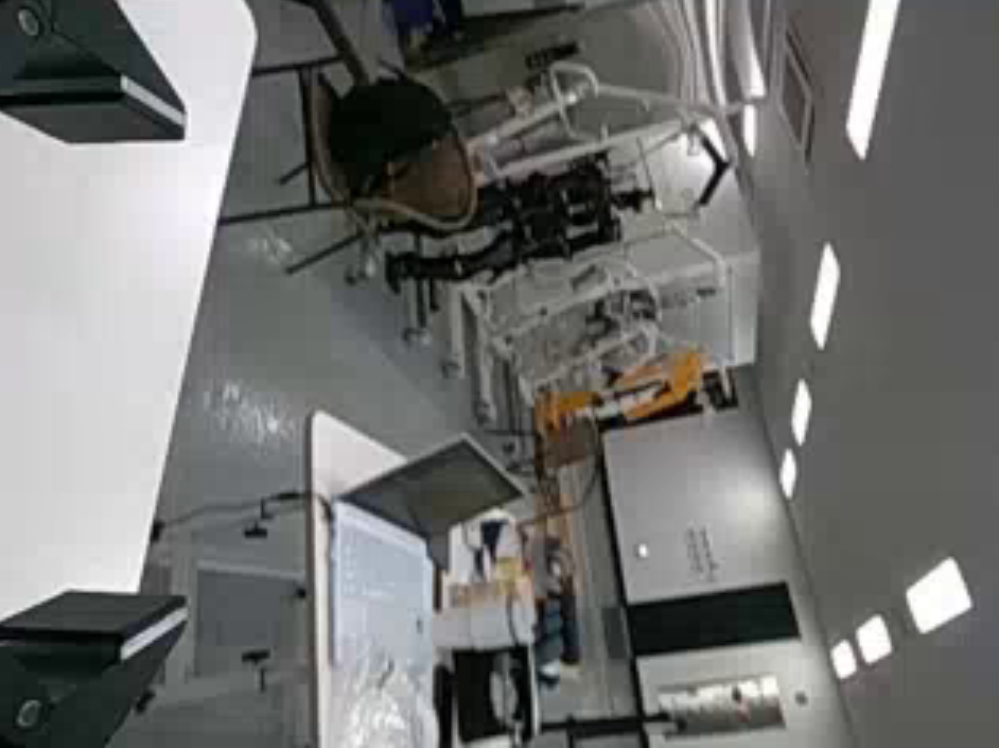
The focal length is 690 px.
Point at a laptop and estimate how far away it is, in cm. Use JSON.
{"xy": [396, 517], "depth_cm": 121.3}
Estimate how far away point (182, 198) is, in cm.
69.1
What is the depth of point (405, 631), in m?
1.206
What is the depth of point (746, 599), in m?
8.298
